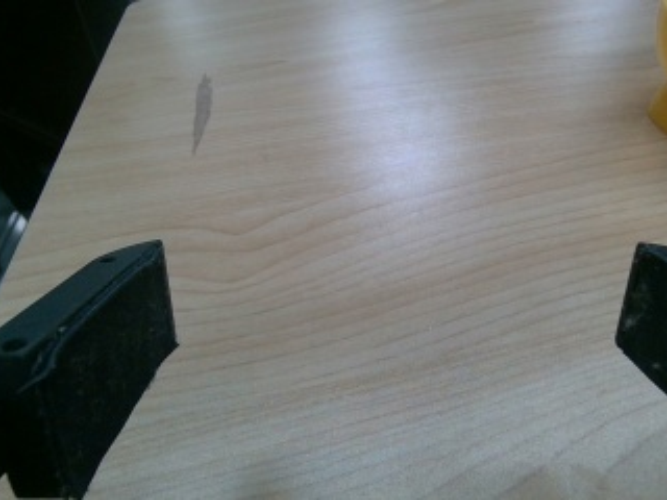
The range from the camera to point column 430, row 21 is 318mm.
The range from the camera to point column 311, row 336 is 152mm.
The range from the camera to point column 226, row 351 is 152mm.
